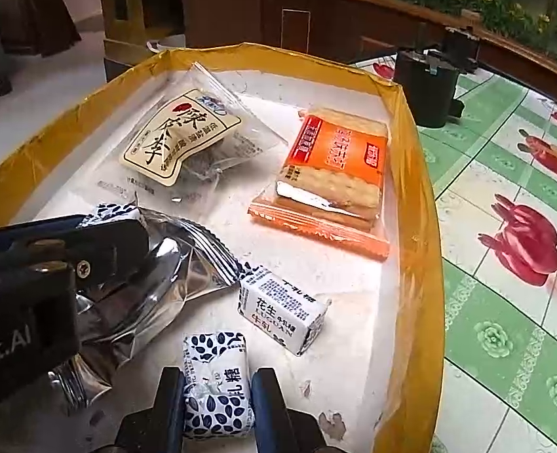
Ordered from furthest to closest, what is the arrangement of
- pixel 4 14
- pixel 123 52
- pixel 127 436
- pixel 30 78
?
pixel 4 14, pixel 30 78, pixel 123 52, pixel 127 436

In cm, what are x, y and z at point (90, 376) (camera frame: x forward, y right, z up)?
(12.0, -6.4, -5.1)

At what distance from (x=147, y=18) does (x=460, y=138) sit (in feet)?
6.324

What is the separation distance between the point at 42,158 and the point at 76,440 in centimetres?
14.6

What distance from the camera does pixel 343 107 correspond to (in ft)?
0.941

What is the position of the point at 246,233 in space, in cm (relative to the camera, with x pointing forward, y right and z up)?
(20.0, -1.6, -0.3)

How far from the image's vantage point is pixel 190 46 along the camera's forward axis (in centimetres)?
158.8

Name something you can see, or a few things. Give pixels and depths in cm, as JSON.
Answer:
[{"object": "yellow-rimmed tray", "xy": [421, 242], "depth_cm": 15.4}, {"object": "blue-patterned candy", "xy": [217, 394], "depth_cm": 11.4}]

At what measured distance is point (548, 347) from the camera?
0.555ft

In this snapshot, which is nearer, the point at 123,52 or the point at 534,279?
the point at 534,279

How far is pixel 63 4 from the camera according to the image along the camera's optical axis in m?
2.864

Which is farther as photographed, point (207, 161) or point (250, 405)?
point (207, 161)

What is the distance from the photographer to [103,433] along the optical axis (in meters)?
0.116

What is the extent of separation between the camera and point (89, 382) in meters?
0.119

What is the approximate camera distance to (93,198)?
0.670 ft

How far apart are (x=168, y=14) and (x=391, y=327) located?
2.126 m

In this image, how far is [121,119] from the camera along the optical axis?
255mm

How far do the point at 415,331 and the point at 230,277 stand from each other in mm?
78
